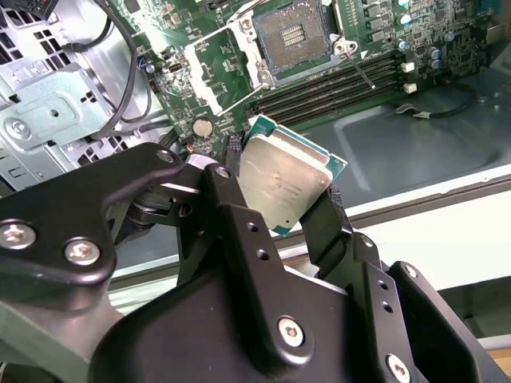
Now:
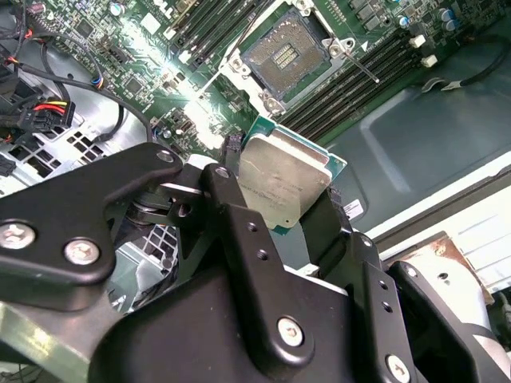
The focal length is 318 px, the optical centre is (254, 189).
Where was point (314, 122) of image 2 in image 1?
[296, 107]
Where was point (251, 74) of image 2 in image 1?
[256, 40]
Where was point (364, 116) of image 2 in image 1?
[340, 117]
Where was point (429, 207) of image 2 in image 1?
[386, 205]
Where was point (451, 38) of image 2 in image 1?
[431, 75]
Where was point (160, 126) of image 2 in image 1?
[146, 57]
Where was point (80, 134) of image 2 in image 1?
[49, 33]
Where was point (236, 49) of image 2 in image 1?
[251, 10]
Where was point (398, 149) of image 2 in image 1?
[365, 154]
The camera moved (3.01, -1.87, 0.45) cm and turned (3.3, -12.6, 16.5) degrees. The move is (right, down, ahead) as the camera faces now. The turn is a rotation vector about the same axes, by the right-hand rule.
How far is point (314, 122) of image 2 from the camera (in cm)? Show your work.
Same point in image 1: (296, 107)
Lens distortion: small
Corrected for the turn = (296, 107) rotated by (-3.3, 12.6, -16.5) degrees = (344, 104)
Shift in x = 344 - 314 = 30 px
Pixels from centre = 344 - 254 = 90 px
Depth = (focal length × move right - pixels from centre × move ahead) / shift = (318 × 3.01 - 90 × 0.45) / 30 = (957.18 - 40.5) / 30 = 916.68 / 30 = 30.6 cm
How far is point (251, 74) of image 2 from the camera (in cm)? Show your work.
Same point in image 1: (256, 40)
Lens distortion: small
Corrected for the turn = (256, 40) rotated by (-3.3, 12.6, -16.5) degrees = (285, 56)
Shift in x = 285 - 251 = 34 px
Pixels from centre = 285 - 254 = 31 px
Depth = (focal length × move right - pixels from centre × move ahead) / shift = (318 × 3.01 - 31 × 0.45) / 34 = (957.18 - 13.95) / 34 = 943.23 / 34 = 27.7 cm
